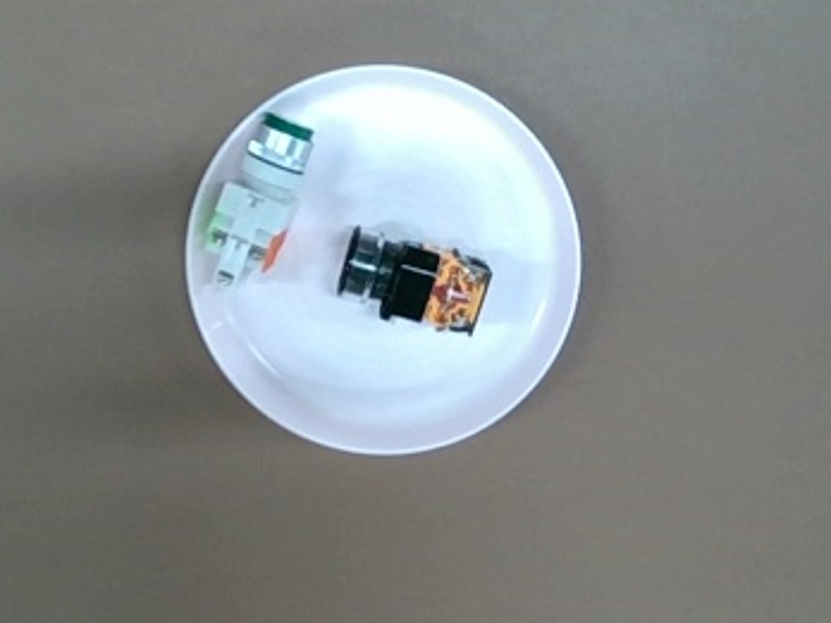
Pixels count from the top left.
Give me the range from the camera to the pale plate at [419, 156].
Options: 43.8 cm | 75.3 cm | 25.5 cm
43.8 cm
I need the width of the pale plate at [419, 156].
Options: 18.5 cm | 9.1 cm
18.5 cm
